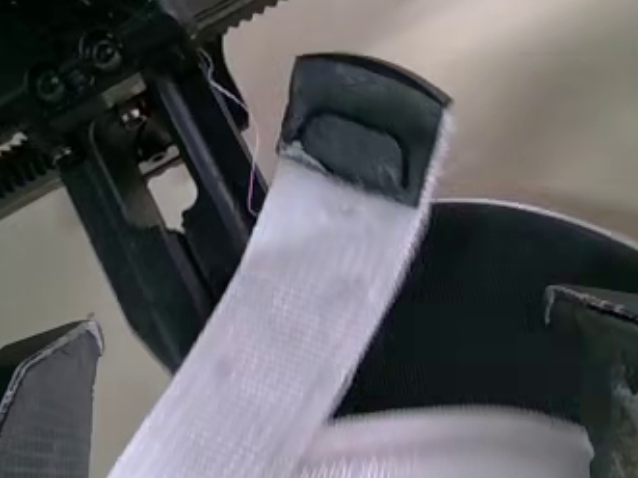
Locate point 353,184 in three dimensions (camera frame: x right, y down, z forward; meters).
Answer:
(0.005, -0.008, 0.112)

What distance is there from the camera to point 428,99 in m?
0.106

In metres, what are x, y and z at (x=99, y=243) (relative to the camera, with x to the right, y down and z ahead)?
(-0.037, 0.001, 0.125)

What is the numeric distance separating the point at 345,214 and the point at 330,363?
22 mm

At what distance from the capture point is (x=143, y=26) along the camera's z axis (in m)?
0.111

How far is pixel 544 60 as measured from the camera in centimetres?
15.4

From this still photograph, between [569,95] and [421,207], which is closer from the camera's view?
[421,207]

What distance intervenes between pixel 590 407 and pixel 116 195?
0.257ft

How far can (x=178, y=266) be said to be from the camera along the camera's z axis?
0.122 metres

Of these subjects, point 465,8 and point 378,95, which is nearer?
point 378,95

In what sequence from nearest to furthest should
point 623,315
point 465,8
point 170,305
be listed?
point 623,315 → point 170,305 → point 465,8

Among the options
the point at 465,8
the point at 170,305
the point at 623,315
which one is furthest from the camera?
the point at 465,8

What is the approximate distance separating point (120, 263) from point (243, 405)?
0.112 ft

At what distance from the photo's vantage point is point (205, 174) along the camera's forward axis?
12.2 cm

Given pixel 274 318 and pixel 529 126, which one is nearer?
pixel 274 318

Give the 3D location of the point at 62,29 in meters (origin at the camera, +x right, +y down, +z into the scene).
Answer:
(-0.038, -0.031, 0.110)

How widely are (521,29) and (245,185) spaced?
0.072m

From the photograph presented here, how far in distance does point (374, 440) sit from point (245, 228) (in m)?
0.041

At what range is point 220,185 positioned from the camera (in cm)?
12.2

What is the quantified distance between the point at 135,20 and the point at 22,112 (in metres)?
0.022

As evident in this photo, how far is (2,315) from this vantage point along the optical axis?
0.195 metres

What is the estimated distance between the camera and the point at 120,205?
0.403 feet

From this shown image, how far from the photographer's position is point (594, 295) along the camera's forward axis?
0.097m
